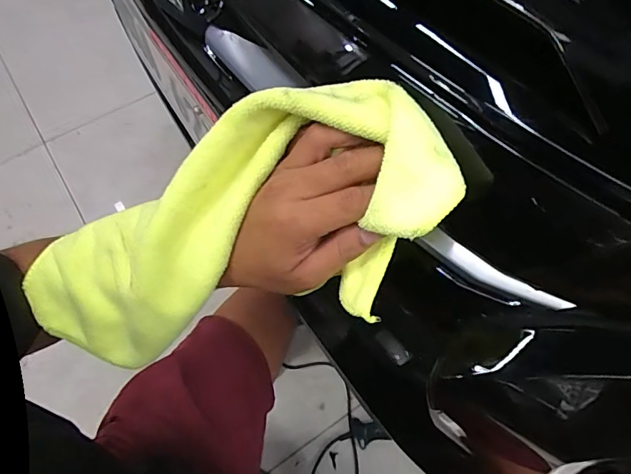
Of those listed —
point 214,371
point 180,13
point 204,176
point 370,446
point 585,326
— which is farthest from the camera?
point 370,446

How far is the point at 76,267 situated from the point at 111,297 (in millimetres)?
41

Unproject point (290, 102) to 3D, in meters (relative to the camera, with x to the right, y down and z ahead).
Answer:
(-0.014, -0.078, 0.261)

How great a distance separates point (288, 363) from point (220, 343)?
20.70 inches

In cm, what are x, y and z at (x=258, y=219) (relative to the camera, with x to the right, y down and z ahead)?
(-3.6, -1.1, 28.2)

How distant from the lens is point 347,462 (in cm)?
101.9

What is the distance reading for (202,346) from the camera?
0.612 metres

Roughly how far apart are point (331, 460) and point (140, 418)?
59.0cm

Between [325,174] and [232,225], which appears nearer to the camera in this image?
[325,174]

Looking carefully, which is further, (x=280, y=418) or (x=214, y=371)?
(x=280, y=418)

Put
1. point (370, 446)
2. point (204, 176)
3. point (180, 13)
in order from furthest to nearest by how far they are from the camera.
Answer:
point (370, 446) > point (180, 13) > point (204, 176)

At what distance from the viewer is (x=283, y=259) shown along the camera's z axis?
10.93 inches

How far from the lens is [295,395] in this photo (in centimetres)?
109.0

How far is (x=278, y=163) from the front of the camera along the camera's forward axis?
291 millimetres

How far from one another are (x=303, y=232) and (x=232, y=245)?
59 millimetres

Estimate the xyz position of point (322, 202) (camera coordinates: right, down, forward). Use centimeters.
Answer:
(0.4, -2.1, 26.6)

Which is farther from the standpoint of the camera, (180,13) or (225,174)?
(180,13)

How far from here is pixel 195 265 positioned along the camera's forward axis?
0.313 metres

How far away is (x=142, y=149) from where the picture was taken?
161.6 centimetres

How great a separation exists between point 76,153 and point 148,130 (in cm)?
28.1

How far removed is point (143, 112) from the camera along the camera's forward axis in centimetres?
154.8

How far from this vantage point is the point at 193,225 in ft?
1.012
